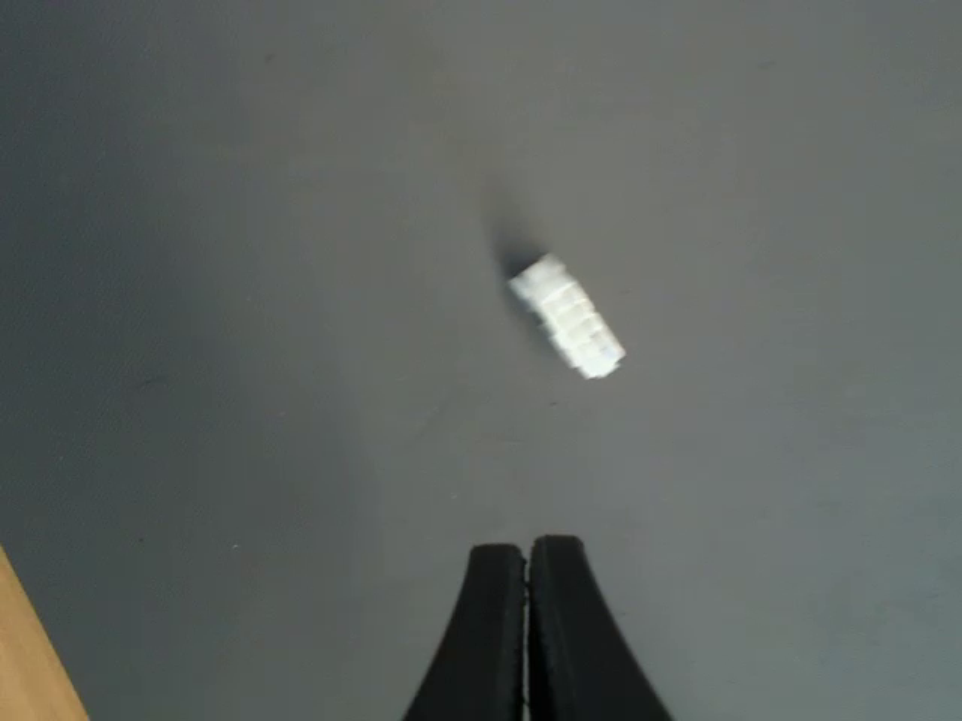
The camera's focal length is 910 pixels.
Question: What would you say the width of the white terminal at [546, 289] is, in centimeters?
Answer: 1.2 centimeters

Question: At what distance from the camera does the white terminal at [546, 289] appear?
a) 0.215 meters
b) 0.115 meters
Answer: a) 0.215 meters

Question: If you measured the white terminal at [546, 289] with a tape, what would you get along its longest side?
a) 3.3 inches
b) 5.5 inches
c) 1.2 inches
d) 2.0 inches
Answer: c) 1.2 inches

